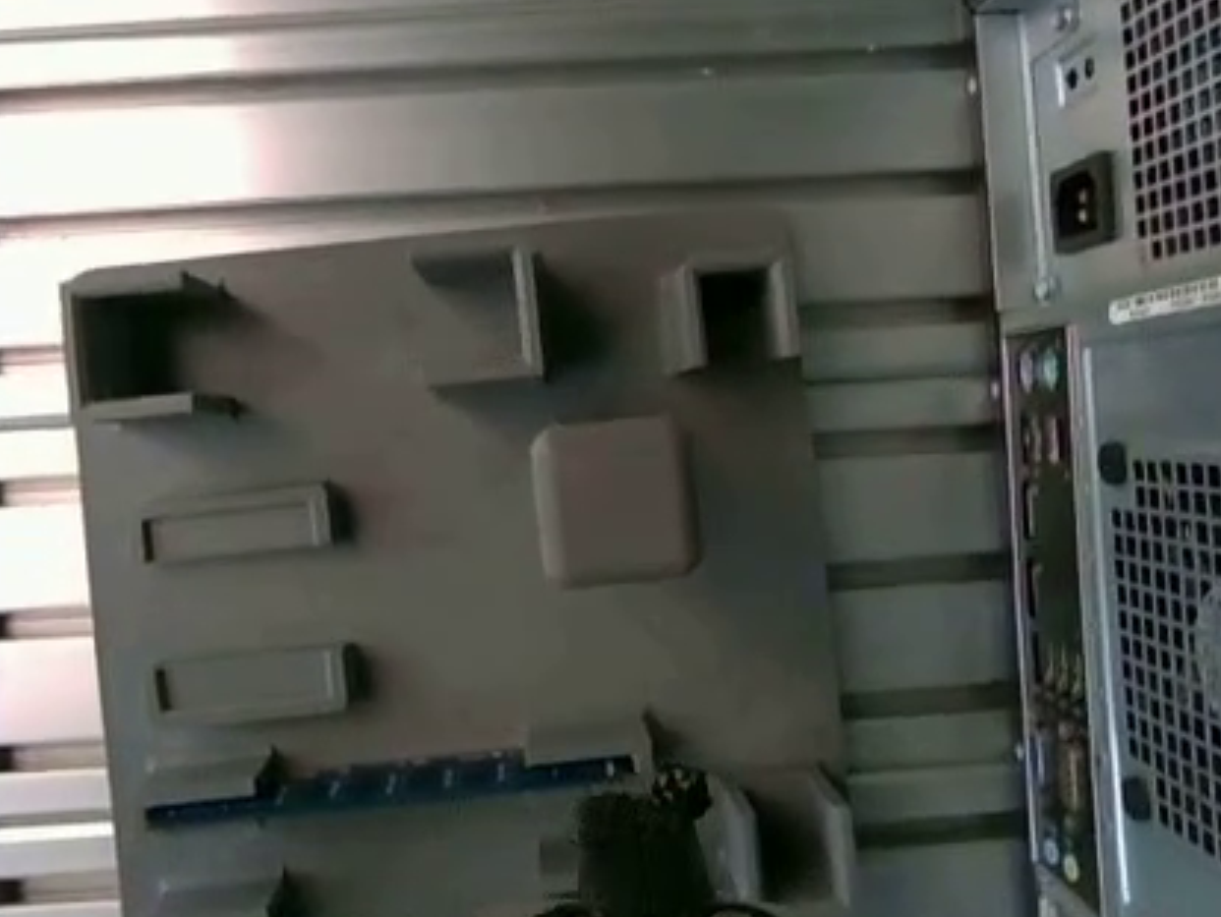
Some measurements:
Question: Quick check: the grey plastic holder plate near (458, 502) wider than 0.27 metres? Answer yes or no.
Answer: No.

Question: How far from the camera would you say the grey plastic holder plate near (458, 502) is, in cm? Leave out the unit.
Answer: 34.7

